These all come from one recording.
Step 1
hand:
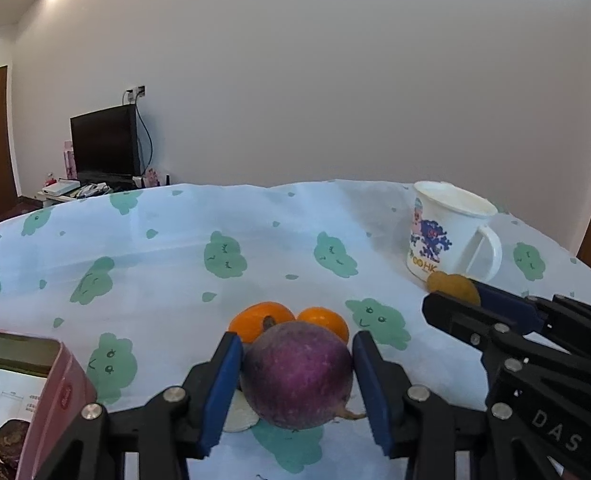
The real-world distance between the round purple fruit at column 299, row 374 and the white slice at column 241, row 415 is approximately 83 millimetres.
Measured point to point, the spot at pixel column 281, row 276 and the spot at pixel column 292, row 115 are 1102 millimetres apart.
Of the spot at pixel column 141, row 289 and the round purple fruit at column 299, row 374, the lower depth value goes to the round purple fruit at column 299, row 374.
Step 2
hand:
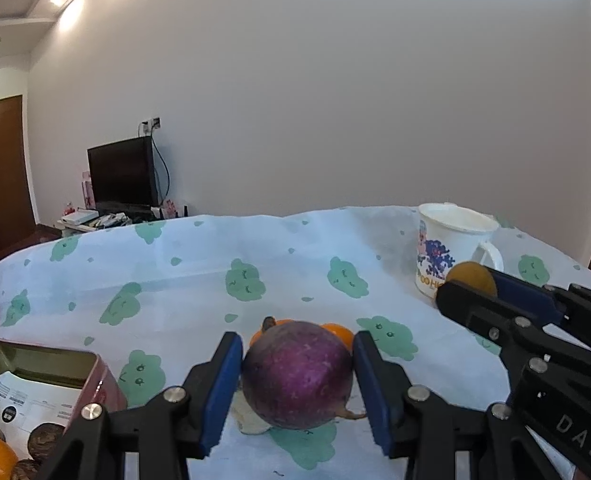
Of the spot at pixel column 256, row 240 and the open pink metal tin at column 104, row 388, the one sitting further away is the spot at pixel column 256, row 240.
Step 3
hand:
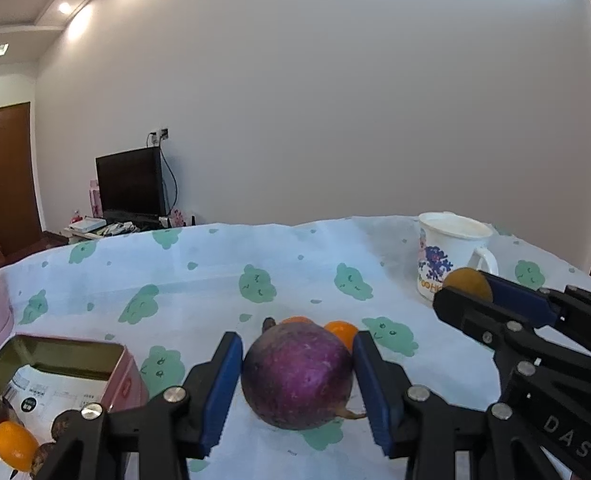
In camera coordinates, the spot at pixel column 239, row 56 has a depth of 1304 millimetres.
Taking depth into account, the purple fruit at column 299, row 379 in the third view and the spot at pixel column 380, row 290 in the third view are 281 millimetres apart.
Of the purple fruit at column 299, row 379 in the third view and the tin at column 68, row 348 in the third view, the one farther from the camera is the tin.
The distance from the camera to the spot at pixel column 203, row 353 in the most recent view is 238 millimetres.
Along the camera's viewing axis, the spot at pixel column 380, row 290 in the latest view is 355 millimetres out.
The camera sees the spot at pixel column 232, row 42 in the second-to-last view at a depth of 1230 millimetres.
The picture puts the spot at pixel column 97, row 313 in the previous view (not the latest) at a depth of 264 millimetres.
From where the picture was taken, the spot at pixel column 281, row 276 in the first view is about 287 millimetres away.
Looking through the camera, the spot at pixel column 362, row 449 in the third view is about 147 millimetres away.
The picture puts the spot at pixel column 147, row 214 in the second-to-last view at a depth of 1546 millimetres.
